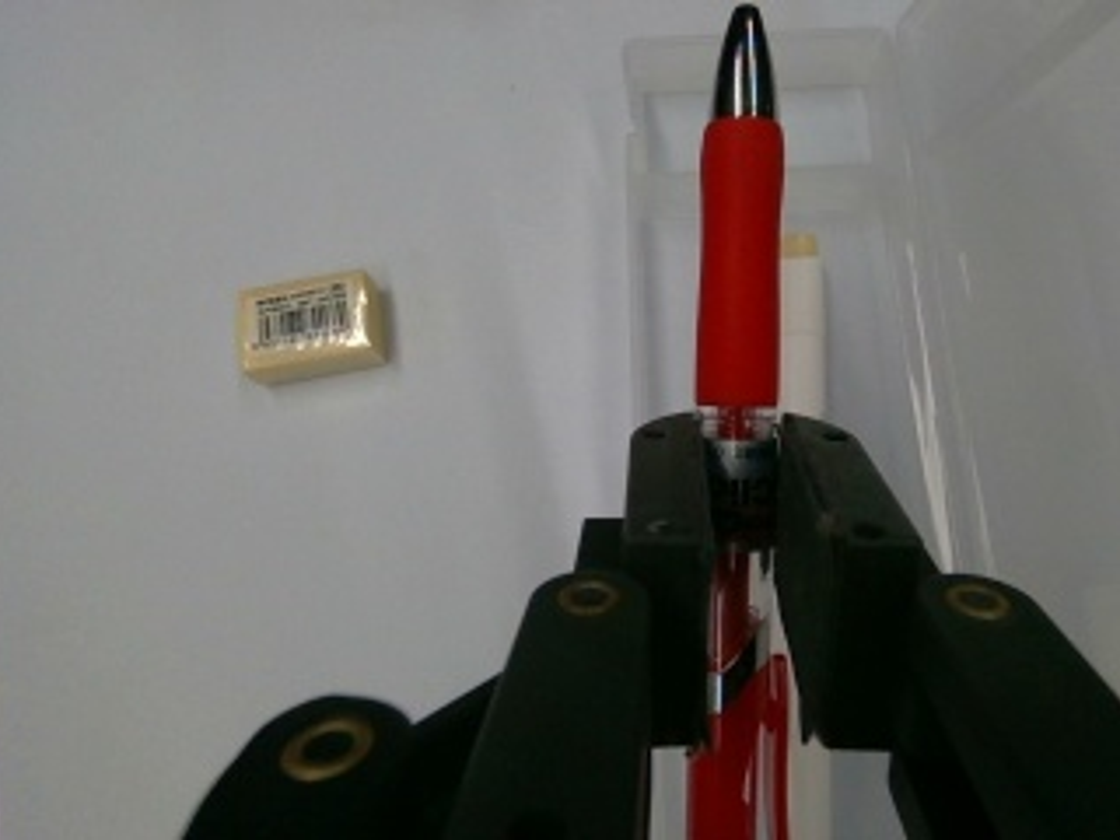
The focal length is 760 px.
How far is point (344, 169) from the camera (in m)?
0.21
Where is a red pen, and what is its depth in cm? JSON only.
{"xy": [736, 278], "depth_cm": 9.1}
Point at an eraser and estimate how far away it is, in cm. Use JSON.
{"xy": [309, 327], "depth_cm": 18.7}
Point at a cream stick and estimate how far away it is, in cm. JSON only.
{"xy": [803, 323], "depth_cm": 19.7}
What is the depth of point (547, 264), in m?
0.20
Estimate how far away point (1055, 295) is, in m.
0.20
